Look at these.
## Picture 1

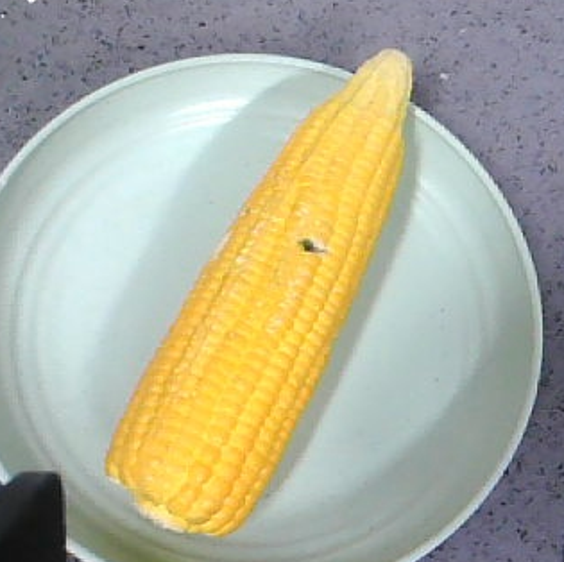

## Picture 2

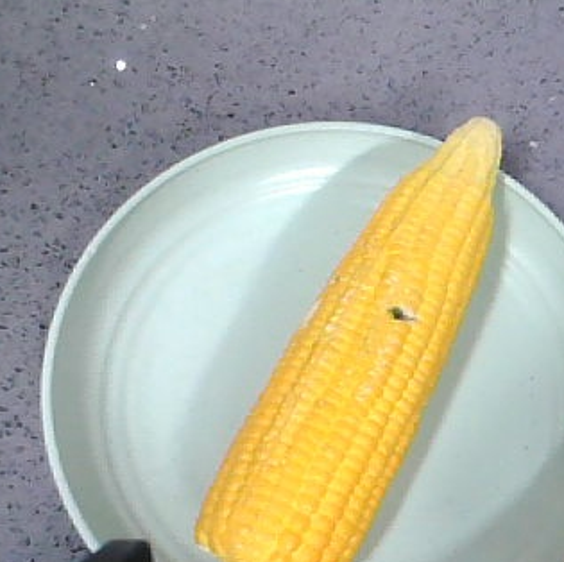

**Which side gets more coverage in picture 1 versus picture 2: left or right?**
Right.

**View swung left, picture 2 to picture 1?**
No.

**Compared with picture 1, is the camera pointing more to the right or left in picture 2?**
Left.

